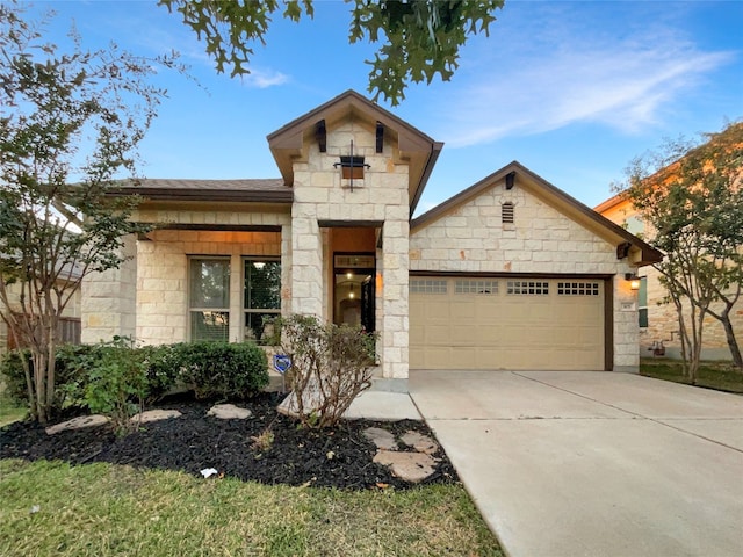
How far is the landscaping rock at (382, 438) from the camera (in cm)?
393.8
